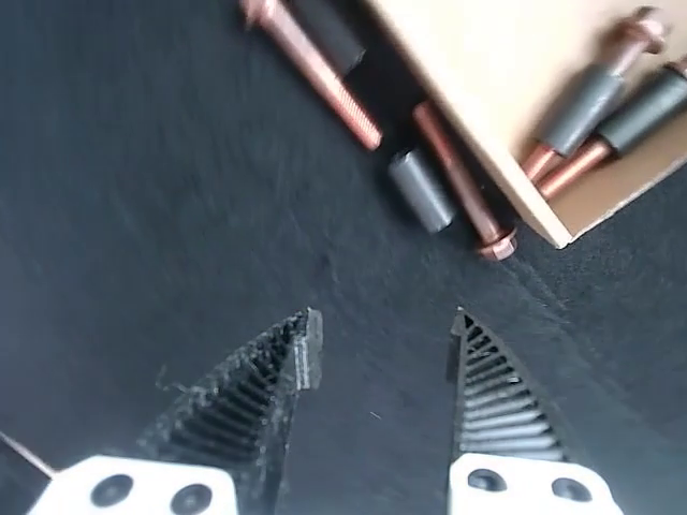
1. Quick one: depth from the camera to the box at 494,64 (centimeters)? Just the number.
20.7
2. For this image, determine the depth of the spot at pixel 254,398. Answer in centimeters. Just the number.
10.1
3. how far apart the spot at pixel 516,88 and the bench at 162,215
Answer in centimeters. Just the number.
16.7
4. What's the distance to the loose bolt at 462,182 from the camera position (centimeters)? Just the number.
21.8
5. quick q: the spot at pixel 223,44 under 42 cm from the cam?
Yes.
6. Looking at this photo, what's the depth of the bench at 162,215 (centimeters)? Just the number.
22.5
